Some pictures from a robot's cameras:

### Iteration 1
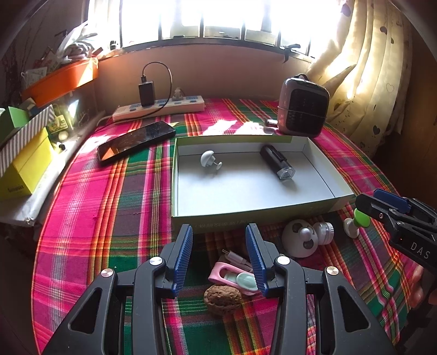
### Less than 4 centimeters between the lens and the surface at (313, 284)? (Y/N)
N


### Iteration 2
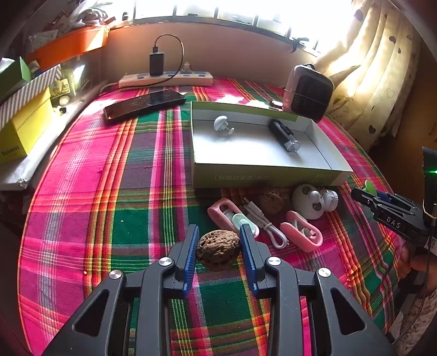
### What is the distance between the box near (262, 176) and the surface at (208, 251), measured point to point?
Roughly 10.6 centimeters

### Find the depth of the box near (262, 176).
Roughly 17.4 centimeters

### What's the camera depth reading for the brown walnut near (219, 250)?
Roughly 9.6 centimeters


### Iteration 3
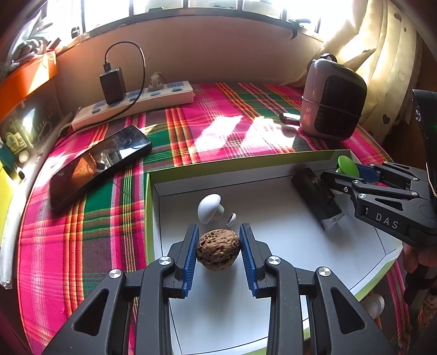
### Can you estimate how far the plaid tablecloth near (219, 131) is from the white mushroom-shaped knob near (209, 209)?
Roughly 13.7 centimeters

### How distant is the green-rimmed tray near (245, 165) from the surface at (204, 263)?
Roughly 9.0 centimeters

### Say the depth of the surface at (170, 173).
Roughly 13.6 centimeters

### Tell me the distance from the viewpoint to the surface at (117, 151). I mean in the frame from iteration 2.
Roughly 19.7 centimeters

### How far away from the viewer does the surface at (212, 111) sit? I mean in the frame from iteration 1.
Roughly 41.9 centimeters

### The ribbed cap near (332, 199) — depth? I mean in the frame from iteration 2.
Roughly 17.1 centimeters

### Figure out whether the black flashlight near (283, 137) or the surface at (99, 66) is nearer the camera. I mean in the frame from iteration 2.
The black flashlight near (283, 137)

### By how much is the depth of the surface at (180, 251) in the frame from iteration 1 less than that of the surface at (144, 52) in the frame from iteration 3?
20.2 centimeters

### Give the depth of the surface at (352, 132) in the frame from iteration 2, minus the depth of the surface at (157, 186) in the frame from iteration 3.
47.0 centimeters

